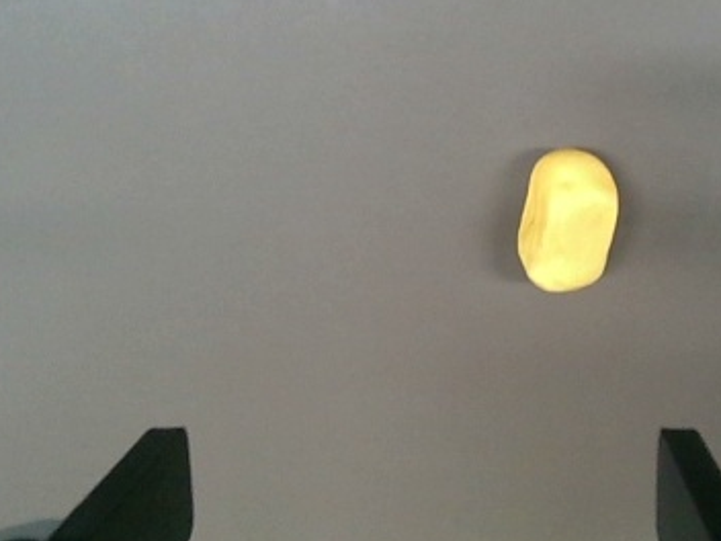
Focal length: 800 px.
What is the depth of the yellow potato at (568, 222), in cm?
50.7
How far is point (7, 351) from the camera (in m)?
0.565
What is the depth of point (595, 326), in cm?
55.8
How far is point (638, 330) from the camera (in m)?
0.558
